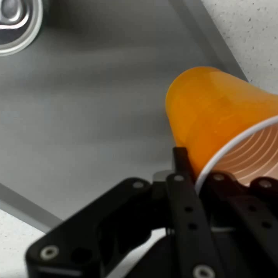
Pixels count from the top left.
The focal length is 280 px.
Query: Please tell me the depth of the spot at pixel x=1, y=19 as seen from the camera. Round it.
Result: around 14 centimeters
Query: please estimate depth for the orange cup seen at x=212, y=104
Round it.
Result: around 16 centimeters
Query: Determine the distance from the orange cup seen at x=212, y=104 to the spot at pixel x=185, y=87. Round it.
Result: around 5 centimeters
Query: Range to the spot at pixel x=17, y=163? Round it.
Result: around 31 centimeters
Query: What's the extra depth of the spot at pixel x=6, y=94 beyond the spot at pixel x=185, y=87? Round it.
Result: around 7 centimeters
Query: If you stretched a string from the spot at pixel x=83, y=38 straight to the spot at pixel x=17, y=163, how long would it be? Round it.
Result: around 16 centimeters
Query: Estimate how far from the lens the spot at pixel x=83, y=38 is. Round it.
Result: around 25 centimeters
